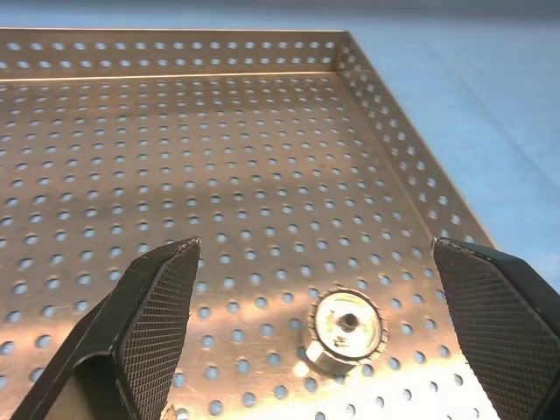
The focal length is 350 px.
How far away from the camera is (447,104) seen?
0.34 m

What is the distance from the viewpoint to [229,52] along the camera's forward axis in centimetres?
30.5

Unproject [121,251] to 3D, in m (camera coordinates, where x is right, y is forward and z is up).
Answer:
(-0.091, 0.203, -0.026)

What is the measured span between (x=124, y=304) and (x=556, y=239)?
293 millimetres

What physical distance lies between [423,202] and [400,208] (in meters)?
0.02

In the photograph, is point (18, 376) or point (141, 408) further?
point (18, 376)

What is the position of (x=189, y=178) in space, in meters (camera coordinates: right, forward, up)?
(-0.061, 0.244, 0.021)

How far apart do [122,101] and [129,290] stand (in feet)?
0.84

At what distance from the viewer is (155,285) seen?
7.2 cm

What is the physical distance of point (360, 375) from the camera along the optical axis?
0.577 feet

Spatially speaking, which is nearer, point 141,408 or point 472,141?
point 141,408

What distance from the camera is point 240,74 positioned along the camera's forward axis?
321 mm

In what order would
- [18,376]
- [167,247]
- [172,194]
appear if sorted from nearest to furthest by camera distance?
[167,247] → [18,376] → [172,194]

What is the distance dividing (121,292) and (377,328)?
13.6 cm

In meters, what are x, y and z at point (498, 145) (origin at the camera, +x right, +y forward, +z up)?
(0.201, 0.308, 0.056)

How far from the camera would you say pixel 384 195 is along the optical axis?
0.26 metres

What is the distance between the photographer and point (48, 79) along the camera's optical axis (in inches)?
11.15

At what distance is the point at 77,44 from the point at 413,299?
0.31 meters

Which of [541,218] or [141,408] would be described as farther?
[541,218]

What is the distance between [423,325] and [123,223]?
0.19 meters

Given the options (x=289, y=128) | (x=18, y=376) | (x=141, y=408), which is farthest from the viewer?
(x=289, y=128)

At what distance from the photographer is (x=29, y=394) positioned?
5.3 cm

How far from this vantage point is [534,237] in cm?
24.4
